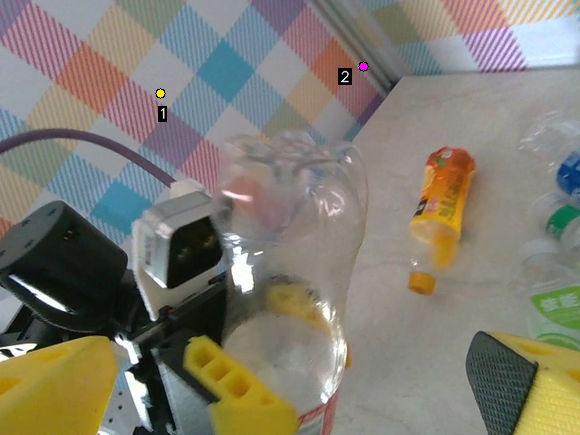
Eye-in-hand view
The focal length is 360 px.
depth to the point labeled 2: 82.2 cm.
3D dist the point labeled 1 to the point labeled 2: 45.8 cm.
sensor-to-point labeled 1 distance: 68.0 cm.
